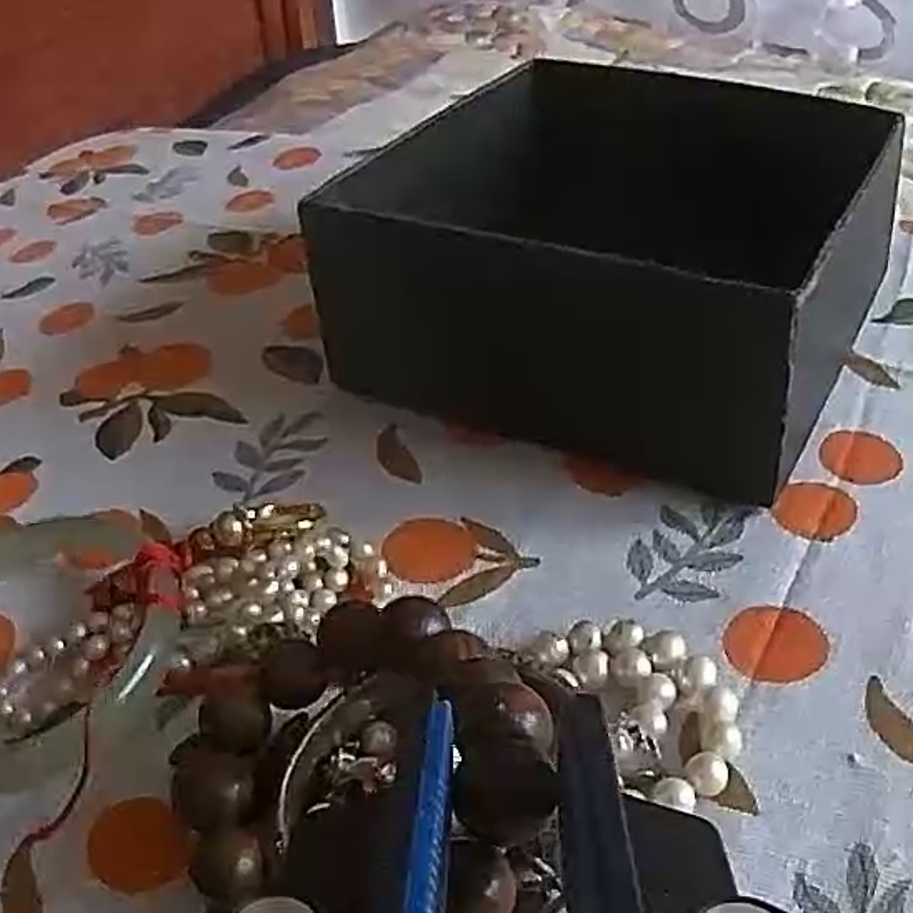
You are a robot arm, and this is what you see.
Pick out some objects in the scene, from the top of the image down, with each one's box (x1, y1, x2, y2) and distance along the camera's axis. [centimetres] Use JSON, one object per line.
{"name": "black open box", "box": [300, 60, 903, 505], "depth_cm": 20.4}
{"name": "white pearl bracelet", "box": [520, 616, 743, 811], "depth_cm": 18.7}

